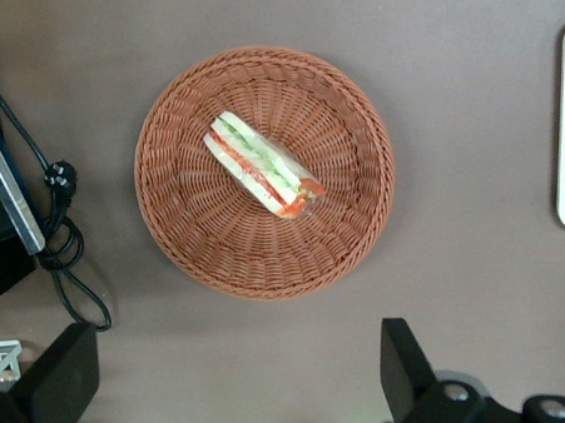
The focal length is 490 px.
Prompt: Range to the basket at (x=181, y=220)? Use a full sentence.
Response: In camera coordinates, the basket at (x=181, y=220) has a depth of 58.7 centimeters.

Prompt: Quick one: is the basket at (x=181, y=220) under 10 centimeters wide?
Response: No

